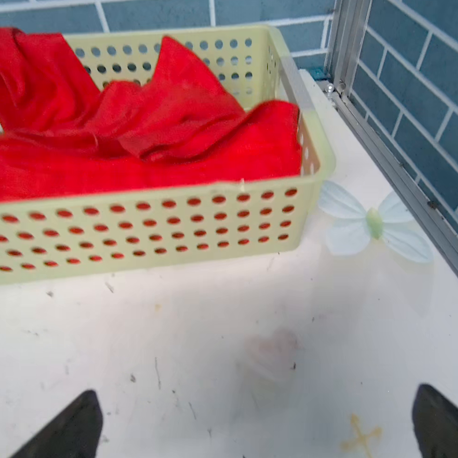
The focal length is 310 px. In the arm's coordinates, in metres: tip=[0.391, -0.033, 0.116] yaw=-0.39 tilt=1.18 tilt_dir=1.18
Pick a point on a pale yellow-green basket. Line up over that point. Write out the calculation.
Pale yellow-green basket: pixel (87, 247)
Spot straight below the gripper: (249, 450)
Gap right in the image ≈ -0.110 m
Gap up in the image ≈ 0.100 m
Image right, in the arm's axes = (cos(yaw), sin(yaw)) = (cos(-0.39), sin(-0.39)) = (0.925, -0.380)
Image up, in the arm's axes = (-sin(yaw), cos(yaw)) = (0.380, 0.925)
Move = gap right × image right + gap up × image up = -0.110 × (0.925, -0.380) + 0.100 × (0.380, 0.925) = (-0.064, 0.134) m
New position = tip + move = (0.391, -0.033) + (-0.064, 0.134) = (0.327, 0.101) m
Length of the move = √((-0.064)² + 0.134²) = 0.148 m
Lined up before the move (within 0.02 m)? 0.148 ≥ 0.02, so no
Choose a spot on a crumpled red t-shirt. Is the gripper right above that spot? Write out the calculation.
Crumpled red t-shirt: pixel (136, 140)
Spot straight below the gripper: (249, 450)
Gap right in the image ≈ -0.070 m
Gap up in the image ≈ 0.136 m
Image right, in the arm's axes = (cos(yaw), sin(yaw)) = (cos(-0.39), sin(-0.39)) = (0.925, -0.380)
Image up, in the arm's axes = (-sin(yaw), cos(yaw)) = (0.380, 0.925)
Move = gap right × image right + gap up × image up = -0.070 × (0.925, -0.380) + 0.136 × (0.380, 0.925) = (-0.013, 0.152) m
New position = tip + move = (0.391, -0.033) + (-0.013, 0.152) = (0.378, 0.119) m
Length of the move = √((-0.013)² + 0.152²) = 0.153 m
Lined up (within 0.02 m)? 0.153 ≥ 0.02, so no
